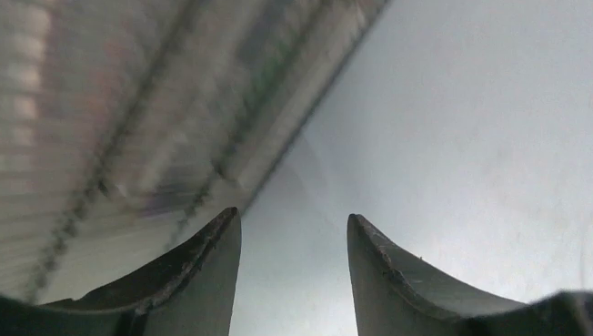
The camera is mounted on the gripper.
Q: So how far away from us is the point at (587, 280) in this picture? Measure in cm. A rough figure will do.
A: 14 cm or so.
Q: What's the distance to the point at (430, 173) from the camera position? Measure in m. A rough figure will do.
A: Somewhere near 0.16 m.
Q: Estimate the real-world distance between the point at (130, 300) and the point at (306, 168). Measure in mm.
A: Roughly 111 mm.
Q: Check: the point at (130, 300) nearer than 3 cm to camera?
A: Nope.
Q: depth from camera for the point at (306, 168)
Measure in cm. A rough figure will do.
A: Looks like 17 cm.
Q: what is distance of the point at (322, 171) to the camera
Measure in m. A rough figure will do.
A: Close to 0.17 m.
